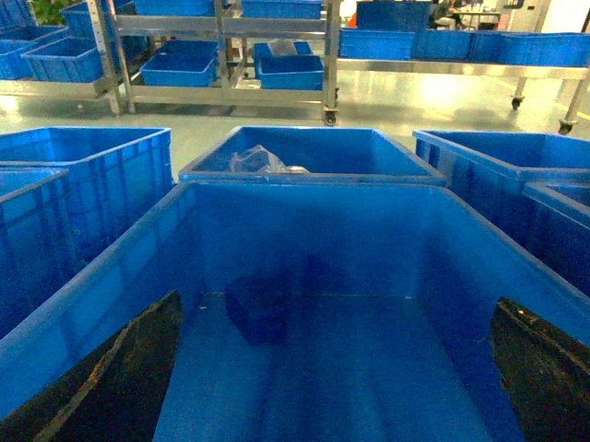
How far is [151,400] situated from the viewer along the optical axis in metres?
0.085

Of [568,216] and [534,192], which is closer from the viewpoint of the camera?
[568,216]

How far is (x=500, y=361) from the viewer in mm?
96

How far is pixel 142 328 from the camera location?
83mm

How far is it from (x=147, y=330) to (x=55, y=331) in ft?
0.510

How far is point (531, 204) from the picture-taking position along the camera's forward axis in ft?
1.524

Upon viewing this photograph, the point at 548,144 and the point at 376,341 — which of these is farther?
the point at 548,144

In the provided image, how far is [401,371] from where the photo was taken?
388 millimetres

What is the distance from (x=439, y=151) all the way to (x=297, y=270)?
18.18 inches

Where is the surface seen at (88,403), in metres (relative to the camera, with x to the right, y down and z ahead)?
(-0.039, 0.032, 0.066)

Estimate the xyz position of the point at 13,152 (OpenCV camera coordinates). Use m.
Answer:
(-0.634, -0.167, 0.800)

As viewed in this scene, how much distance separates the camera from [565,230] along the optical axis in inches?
15.92

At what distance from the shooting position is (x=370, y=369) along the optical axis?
39.1cm

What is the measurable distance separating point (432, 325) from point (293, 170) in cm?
48.8

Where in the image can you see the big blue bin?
[304,199]

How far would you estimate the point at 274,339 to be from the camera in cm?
41.9

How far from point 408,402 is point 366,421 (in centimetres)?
4.8

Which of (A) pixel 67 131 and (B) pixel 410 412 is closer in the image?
(B) pixel 410 412
